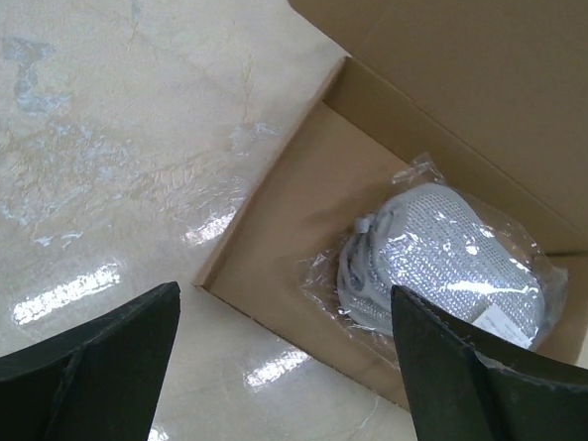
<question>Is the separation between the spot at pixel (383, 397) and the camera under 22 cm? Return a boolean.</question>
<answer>False</answer>
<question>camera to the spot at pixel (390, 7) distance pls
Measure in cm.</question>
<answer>Roughly 22.3 cm from the viewpoint.</answer>
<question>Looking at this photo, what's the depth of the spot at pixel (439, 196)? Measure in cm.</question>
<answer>I'd say 27.5 cm.</answer>
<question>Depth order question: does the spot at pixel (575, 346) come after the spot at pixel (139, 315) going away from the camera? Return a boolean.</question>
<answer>True</answer>
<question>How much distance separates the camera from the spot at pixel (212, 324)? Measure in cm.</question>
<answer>It's roughly 27.5 cm from the lens.</answer>
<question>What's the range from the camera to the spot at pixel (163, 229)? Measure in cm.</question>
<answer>That's 27.7 cm.</answer>
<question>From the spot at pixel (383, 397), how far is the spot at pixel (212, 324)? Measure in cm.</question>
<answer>Around 14.6 cm.</answer>
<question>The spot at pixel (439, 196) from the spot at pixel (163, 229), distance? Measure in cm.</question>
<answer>I get 19.9 cm.</answer>
